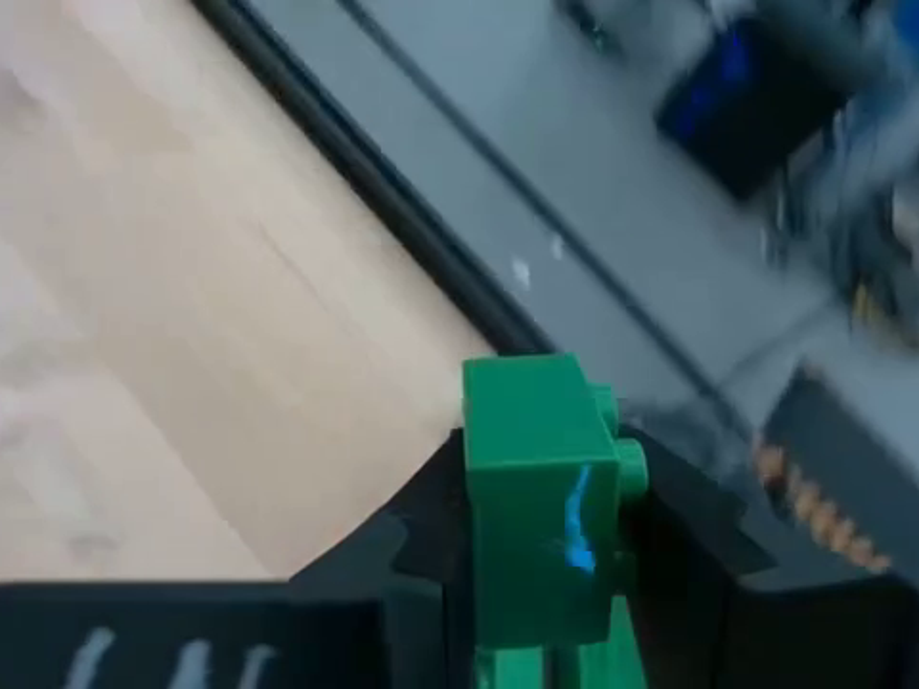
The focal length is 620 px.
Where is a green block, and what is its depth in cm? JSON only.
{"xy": [556, 471], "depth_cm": 7.6}
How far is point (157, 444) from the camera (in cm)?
23.6
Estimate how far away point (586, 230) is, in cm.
172.8
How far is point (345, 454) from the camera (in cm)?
26.4
